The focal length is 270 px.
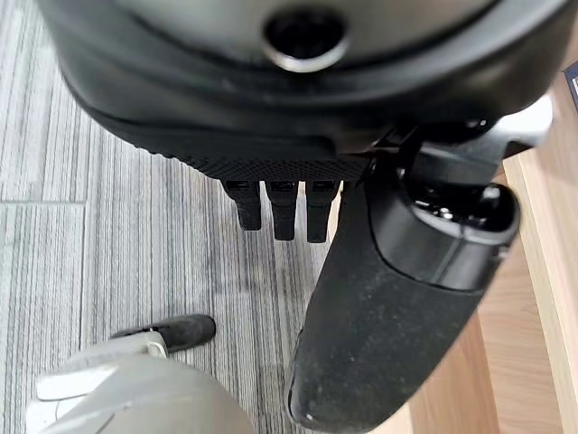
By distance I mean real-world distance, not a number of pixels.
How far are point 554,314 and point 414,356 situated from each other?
0.300 meters

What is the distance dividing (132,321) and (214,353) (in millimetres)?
172

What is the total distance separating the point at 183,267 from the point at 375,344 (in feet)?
1.907

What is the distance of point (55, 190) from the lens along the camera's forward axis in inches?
21.81

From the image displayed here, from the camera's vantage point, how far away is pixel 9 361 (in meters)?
0.479

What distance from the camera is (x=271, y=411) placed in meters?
0.574

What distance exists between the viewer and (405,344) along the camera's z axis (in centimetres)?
7.1

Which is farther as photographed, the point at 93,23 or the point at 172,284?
the point at 172,284

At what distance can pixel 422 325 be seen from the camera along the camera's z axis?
6.7cm

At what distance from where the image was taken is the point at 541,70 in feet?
0.151

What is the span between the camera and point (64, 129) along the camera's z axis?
1.910 feet

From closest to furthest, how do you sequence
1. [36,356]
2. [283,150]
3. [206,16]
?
[206,16] → [283,150] → [36,356]

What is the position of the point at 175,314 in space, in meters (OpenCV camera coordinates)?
(-0.257, 0.178, 0.563)

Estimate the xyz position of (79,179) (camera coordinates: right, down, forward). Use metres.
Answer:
(-0.459, -0.099, 0.570)

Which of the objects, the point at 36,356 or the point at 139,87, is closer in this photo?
the point at 139,87

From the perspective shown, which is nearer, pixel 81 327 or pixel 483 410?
pixel 81 327

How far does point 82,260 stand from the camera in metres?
0.540

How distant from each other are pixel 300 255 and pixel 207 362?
298 mm

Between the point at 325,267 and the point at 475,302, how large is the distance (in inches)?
1.61

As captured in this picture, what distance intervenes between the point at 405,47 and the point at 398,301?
52mm

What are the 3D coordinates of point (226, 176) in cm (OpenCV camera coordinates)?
(-2.5, -1.7, 9.2)

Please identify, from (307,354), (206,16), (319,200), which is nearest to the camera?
(206,16)

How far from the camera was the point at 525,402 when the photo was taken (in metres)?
0.548
